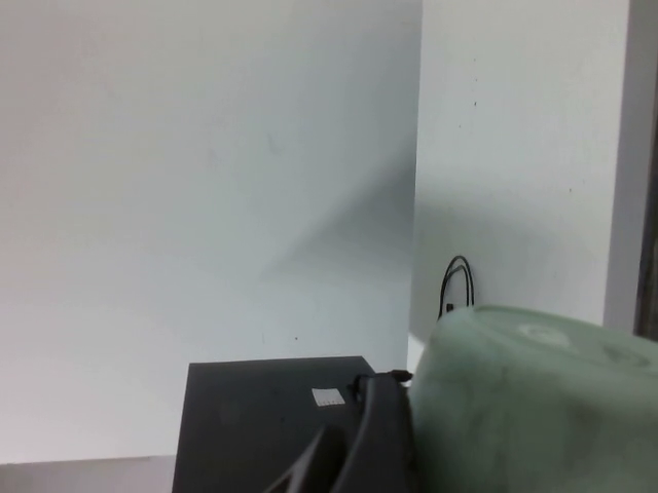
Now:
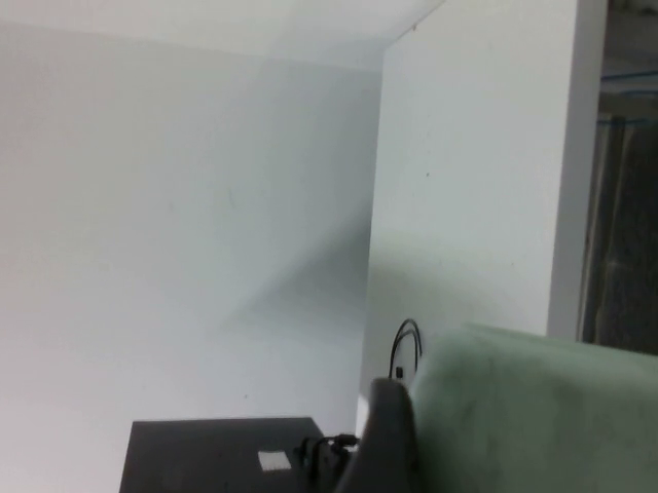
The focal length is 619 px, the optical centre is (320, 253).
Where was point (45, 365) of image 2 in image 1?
[100, 314]
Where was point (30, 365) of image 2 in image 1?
[85, 314]
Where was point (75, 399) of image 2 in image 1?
[131, 346]
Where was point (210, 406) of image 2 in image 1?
[261, 349]
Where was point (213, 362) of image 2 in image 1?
[262, 306]
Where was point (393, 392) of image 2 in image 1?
on the gripper
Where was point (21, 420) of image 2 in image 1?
[80, 368]
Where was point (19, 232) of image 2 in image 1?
[64, 185]
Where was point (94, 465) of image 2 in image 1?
[153, 409]
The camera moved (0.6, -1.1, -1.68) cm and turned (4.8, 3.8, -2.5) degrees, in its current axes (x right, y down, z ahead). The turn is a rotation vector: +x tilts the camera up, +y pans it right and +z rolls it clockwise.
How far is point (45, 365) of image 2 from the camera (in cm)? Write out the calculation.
Same point in image 1: (100, 314)
Lens distortion: small
Without the rotation = (100, 314) rotated by (-4.8, -3.8, 2.5) degrees = (46, 358)
Disparity in y = 358 − 365 = -7 px, too small to triangulate
Depth ≈ 91.3 cm
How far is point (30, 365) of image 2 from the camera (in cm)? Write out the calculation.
Same point in image 1: (85, 314)
Lens distortion: small
Without the rotation = (85, 314) rotated by (-4.8, -3.8, 2.5) degrees = (30, 358)
Disparity in y = 358 − 365 = -7 px, too small to triangulate
Depth ≈ 90.6 cm
